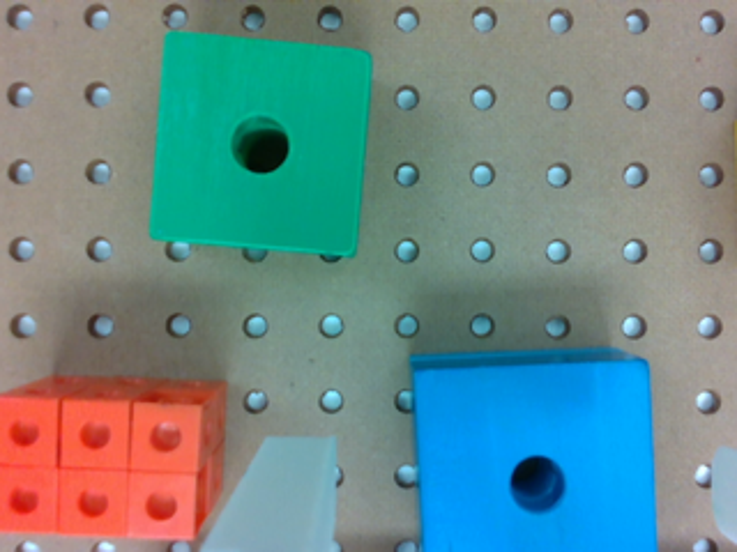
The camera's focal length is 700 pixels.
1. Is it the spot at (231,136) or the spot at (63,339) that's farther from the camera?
spot at (63,339)
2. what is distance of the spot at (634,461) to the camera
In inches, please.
8.2
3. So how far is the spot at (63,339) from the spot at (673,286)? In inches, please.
8.0
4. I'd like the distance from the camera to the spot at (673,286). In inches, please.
9.4
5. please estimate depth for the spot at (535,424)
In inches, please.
8.2
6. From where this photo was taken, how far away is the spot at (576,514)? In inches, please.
8.2
